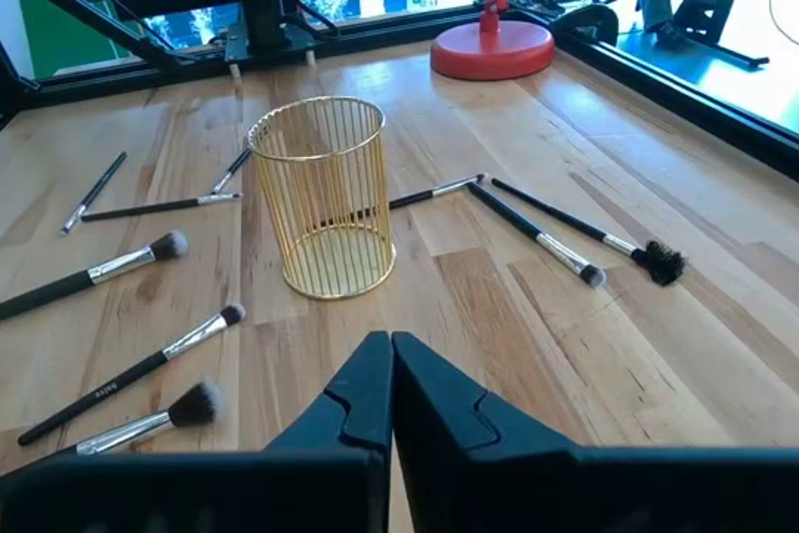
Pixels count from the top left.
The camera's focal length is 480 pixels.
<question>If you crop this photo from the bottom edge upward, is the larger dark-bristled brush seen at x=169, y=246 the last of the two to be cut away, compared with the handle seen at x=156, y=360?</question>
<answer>Yes</answer>
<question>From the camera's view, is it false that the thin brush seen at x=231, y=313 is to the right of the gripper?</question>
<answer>Yes</answer>
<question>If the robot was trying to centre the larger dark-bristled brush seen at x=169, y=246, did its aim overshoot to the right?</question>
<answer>Yes</answer>
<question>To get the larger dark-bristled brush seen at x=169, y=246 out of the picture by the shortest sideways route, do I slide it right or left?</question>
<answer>Left</answer>
